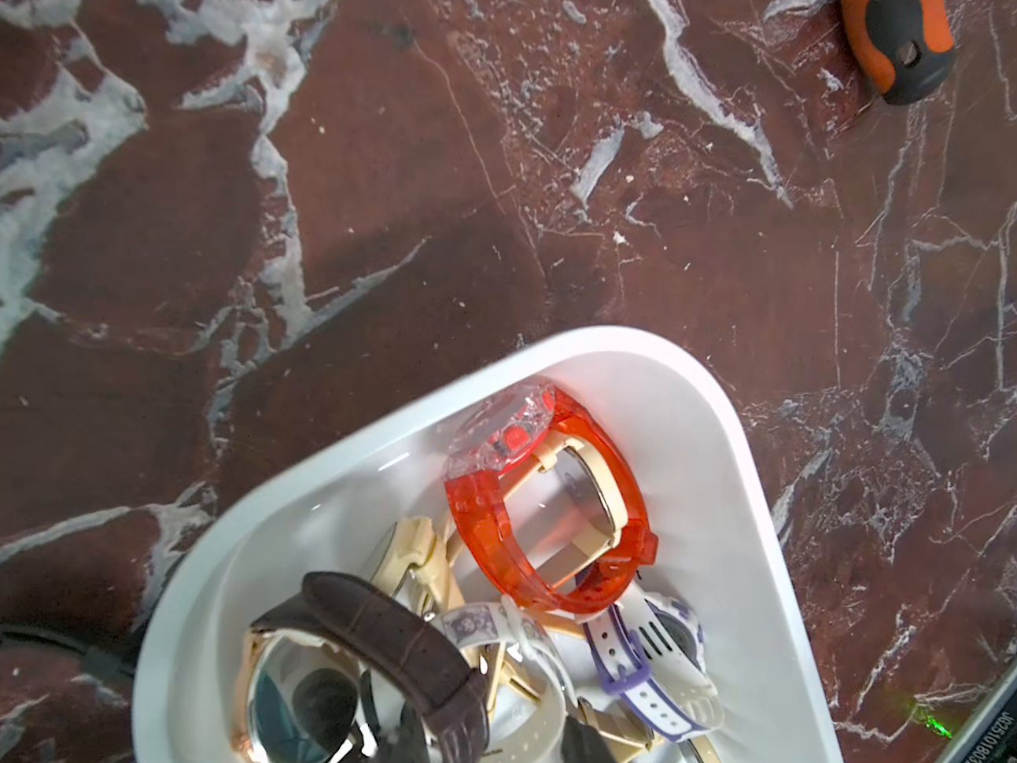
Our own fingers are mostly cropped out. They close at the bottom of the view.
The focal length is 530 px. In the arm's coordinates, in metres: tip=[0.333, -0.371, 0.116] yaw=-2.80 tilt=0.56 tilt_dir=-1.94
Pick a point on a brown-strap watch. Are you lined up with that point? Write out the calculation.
Brown-strap watch: pixel (341, 616)
Where the gripper would land: (440, 672)
Offset right in the image ≈ -0.021 m
Offset up in the image ≈ 0.011 m
Image right, in the arm's axes = (cos(yaw), sin(yaw)) = (cos(-2.80), sin(-2.80)) = (-0.942, -0.335)
Image up, in the arm's axes = (-sin(yaw), cos(yaw)) = (0.335, -0.942)
Move = offset right × image right + offset up × image up = -0.021 × (-0.942, -0.335) + 0.011 × (0.335, -0.942) = (0.023, -0.003) m
Target = tip + move = (0.333, -0.371) + (0.023, -0.003) = (0.356, -0.374) m
Distance to move = √(0.023² + (-0.003)²) = 0.023 m
Lined up (within 0.02 m)? 0.023 ≥ 0.02, so no
